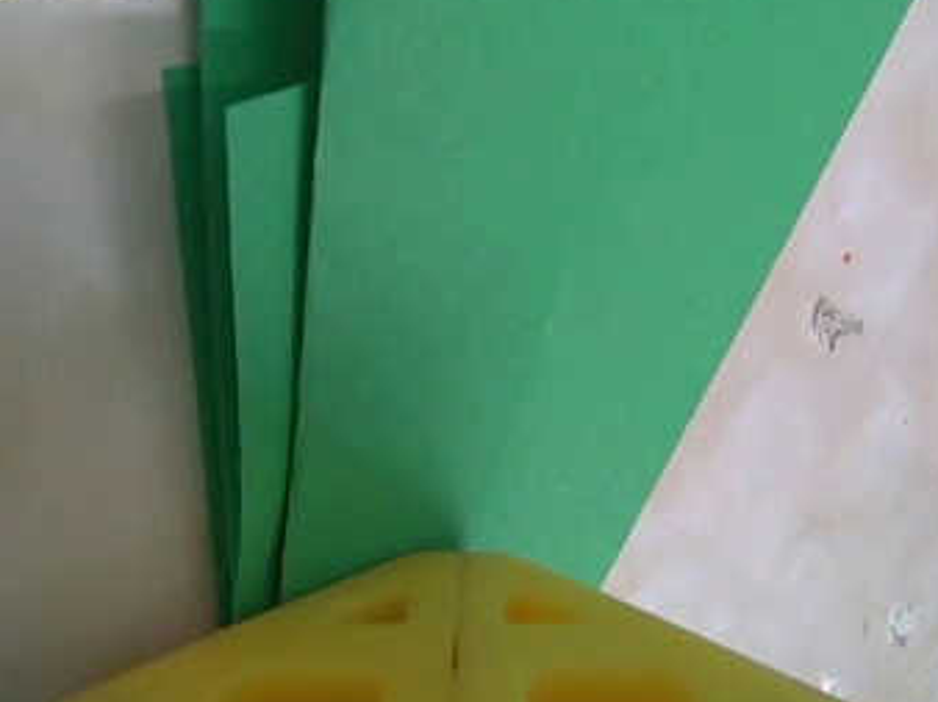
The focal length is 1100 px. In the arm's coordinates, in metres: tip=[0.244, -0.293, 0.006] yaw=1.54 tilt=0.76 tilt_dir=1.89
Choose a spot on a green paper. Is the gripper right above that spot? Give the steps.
Green paper: pixel (270, 126)
Going straight down, the gripper lands at: (439, 600)
Offset right in the picture ≈ -0.017 m
Offset up in the picture ≈ 0.043 m
Picture right, in the arm's axes = (cos(yaw), sin(yaw)) = (cos(1.54), sin(1.54)) = (0.031, 1.000)
Picture up, in the arm's axes = (-sin(yaw), cos(yaw)) = (-1.000, 0.031)
Move = offset right × picture right + offset up × picture up = -0.017 × (0.031, 1.000) + 0.043 × (-1.000, 0.031) = (-0.044, -0.016) m
Target = tip + move = (0.244, -0.293) + (-0.044, -0.016) = (0.200, -0.309) m
Length of the move = √((-0.044)² + (-0.016)²) = 0.047 m
Lined up (within 0.02 m)? 0.047 ≥ 0.02, so no
